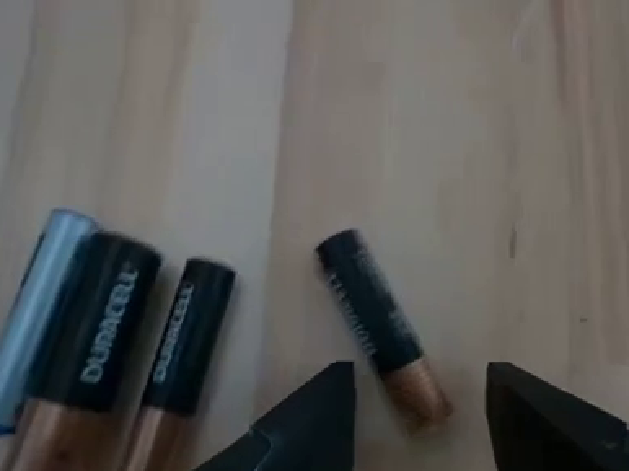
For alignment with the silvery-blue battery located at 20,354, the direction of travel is left.
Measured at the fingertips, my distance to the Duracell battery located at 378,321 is 0.015 meters.
